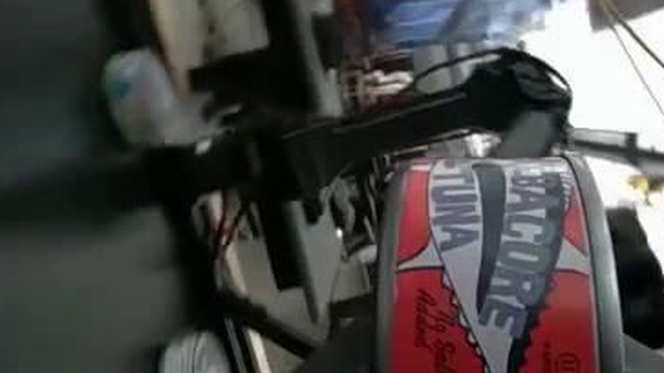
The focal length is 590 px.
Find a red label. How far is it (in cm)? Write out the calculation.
Position in the image: (492, 342)
Opposite edges: (392, 354), (595, 354)
Size in pixels = 595 - 392 = 203 px
Actual size ≈ 2.7 cm
Depth = focal length * actual size / size in pixels = 590 * 2.7 / 203 = 7.8 cm
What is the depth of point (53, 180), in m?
0.396
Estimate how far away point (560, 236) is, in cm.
8.9
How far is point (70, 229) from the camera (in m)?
0.404
